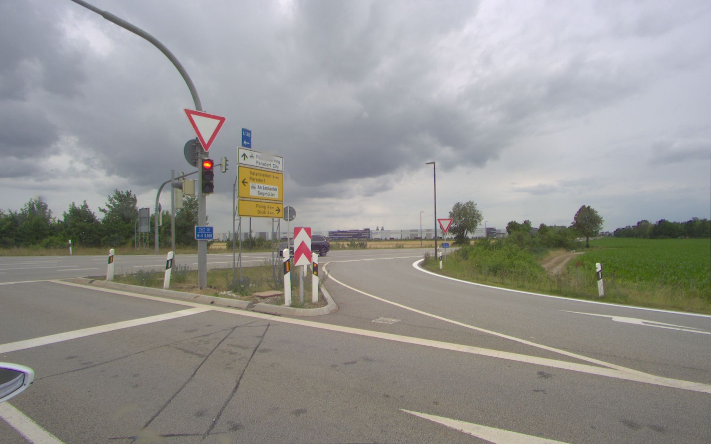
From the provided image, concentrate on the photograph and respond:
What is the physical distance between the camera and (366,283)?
483 inches

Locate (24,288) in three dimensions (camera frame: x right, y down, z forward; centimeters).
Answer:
(-906, 157, 993)

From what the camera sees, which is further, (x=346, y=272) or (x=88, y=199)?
(x=88, y=199)

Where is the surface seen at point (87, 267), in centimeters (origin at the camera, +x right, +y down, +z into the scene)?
(-1202, 165, 1627)

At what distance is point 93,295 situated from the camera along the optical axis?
895 centimetres

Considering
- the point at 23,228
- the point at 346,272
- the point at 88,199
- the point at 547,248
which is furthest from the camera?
the point at 547,248

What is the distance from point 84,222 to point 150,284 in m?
36.4

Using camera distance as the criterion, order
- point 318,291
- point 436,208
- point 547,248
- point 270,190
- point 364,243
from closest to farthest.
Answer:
point 318,291 < point 270,190 < point 436,208 < point 364,243 < point 547,248

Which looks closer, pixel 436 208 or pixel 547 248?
pixel 436 208

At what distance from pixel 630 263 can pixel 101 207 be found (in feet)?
176

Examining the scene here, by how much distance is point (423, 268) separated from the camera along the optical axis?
71.5ft

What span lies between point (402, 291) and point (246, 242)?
36.8 m

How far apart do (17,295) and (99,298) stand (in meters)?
2.21

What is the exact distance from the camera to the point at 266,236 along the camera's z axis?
153 feet

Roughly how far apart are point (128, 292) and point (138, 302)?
1716 millimetres

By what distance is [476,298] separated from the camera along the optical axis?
31.0 feet

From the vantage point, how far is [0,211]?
37974mm

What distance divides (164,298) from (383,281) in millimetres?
7387

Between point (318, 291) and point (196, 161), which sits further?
point (196, 161)

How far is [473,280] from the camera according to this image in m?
15.4

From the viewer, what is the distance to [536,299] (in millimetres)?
10005

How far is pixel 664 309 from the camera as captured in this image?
879 cm

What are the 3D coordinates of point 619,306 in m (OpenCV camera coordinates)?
(6.45, 1.84, 8.89)
